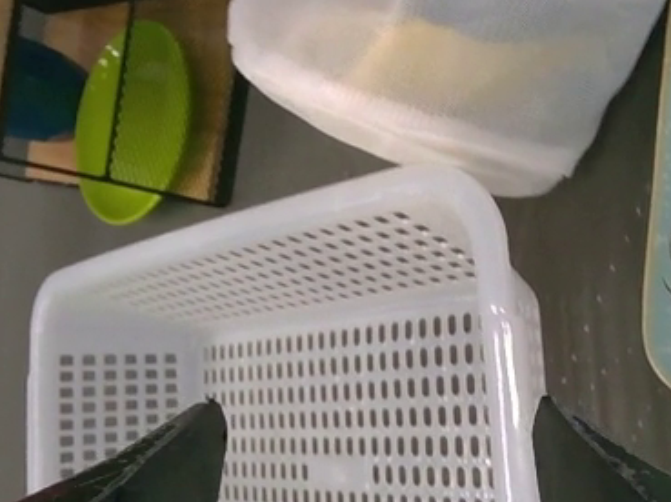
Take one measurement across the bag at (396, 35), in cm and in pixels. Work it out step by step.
Real size ~ 16.9 cm
Opposite edges: (230, 35), (646, 35)
Size in the image = 646 - 230 = 416 px
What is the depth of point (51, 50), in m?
0.565
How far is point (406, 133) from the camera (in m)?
0.260
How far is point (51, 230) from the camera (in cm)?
66.5
